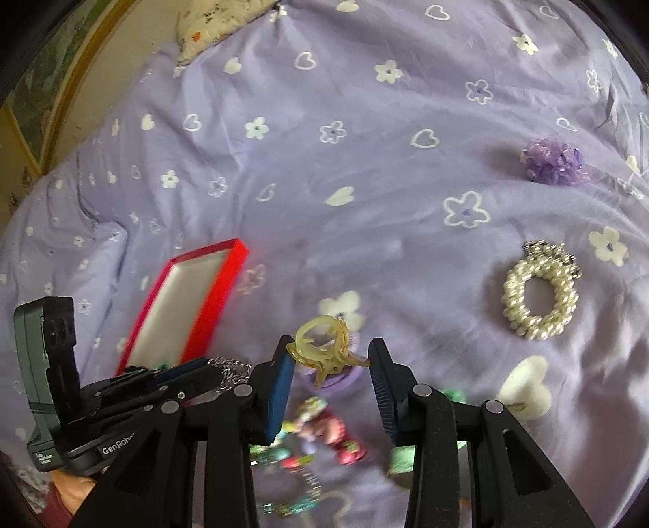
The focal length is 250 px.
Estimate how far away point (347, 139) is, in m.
0.339
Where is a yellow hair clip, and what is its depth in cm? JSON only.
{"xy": [327, 358], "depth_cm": 11.0}
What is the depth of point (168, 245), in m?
0.478
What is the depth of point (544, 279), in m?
0.126
